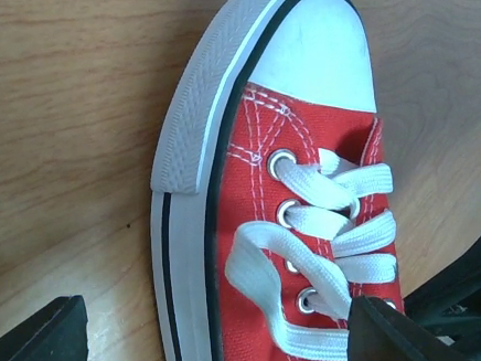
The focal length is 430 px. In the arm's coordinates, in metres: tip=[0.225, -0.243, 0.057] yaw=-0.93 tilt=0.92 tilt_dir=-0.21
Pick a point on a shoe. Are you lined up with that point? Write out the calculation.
Shoe: pixel (308, 265)
Where the gripper would land if lowered straight down: (107, 296)
Error right in the image ≈ 0.050 m
Error up in the image ≈ 0.008 m
Image right, in the arm's axes = (cos(yaw), sin(yaw)) = (cos(-0.93), sin(-0.93)) = (0.598, -0.802)
Image up, in the arm's axes = (-sin(yaw), cos(yaw)) = (0.802, 0.598)
Move = error right × image right + error up × image up = 0.050 × (0.598, -0.802) + 0.008 × (0.802, 0.598) = (0.036, -0.035) m
New position = tip + move = (0.225, -0.243) + (0.036, -0.035) = (0.261, -0.278) m
Distance to move = √(0.036² + (-0.035)²) = 0.050 m
Lined up (within 0.02 m)? 0.050 ≥ 0.02, so no
